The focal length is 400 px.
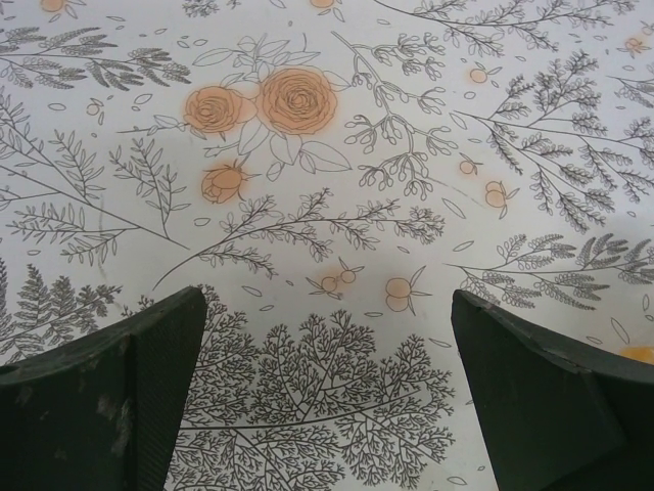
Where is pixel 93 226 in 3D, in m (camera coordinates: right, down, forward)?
(-0.102, -0.009, 0.176)

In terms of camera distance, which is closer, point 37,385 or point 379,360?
point 37,385

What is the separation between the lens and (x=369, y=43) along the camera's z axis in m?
0.212

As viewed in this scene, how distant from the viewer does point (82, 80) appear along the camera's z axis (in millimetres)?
195

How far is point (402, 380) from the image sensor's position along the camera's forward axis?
167 millimetres

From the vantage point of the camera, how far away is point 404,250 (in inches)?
7.17

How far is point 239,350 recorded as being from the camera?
6.53 inches

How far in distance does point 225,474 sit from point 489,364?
11.0cm

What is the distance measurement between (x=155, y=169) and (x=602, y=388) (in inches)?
7.17

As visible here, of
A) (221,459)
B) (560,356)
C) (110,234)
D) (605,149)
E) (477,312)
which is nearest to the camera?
(560,356)

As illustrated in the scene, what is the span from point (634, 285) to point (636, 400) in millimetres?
158

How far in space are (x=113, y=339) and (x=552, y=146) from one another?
0.211m

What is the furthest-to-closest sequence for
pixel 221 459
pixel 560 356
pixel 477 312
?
pixel 221 459 → pixel 477 312 → pixel 560 356

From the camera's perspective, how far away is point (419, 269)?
0.180m

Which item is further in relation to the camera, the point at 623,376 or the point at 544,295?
the point at 544,295

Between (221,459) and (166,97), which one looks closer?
(221,459)

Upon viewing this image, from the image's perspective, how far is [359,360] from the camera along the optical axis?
168 mm

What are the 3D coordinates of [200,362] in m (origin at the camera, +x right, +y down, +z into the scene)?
(-0.050, 0.048, 0.164)

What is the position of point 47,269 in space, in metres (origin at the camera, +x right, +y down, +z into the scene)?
(-0.118, 0.010, 0.170)

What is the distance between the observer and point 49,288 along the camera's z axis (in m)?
0.168

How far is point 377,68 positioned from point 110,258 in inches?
6.27

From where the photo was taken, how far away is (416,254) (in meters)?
0.182

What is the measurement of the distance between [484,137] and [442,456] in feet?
0.489
